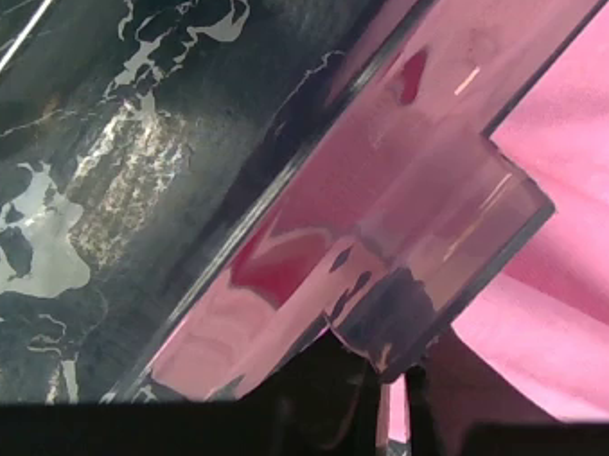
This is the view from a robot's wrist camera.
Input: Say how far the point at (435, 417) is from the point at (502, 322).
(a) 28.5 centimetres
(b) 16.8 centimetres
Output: (b)
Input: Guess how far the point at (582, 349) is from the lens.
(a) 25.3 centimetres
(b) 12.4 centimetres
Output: (a)
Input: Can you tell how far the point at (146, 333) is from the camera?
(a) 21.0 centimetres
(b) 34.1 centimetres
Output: (a)
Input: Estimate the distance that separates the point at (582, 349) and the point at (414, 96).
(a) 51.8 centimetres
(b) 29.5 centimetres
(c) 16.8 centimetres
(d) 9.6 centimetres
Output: (c)
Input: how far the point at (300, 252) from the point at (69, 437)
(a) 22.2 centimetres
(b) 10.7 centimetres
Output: (b)
